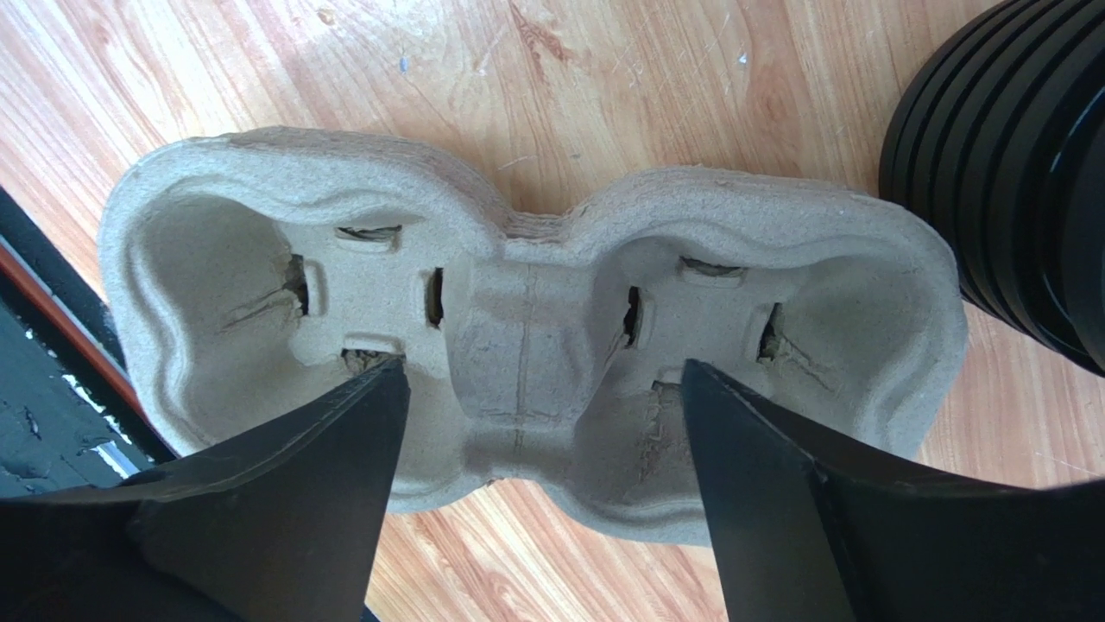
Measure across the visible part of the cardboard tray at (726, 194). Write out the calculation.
Actual span ≈ 21.2 cm
Edges: (110, 298), (953, 382)
Apparent span = √((953 - 110)² + (382 - 298)²) = 847 px
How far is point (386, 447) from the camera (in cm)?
12.9
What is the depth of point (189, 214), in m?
0.14
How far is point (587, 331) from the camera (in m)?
0.14
